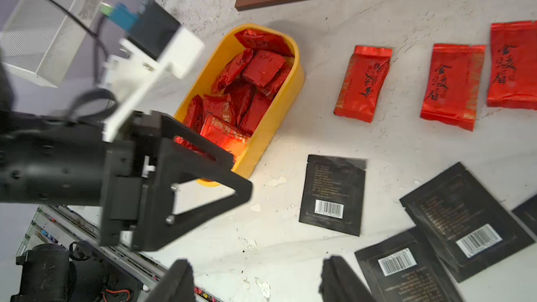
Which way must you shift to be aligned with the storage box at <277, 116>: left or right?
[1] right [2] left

1

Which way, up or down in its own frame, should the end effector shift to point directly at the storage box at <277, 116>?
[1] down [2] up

1

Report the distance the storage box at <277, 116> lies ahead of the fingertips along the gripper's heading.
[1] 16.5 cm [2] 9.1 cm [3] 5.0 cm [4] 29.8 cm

4

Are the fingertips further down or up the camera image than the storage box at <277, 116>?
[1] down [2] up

1

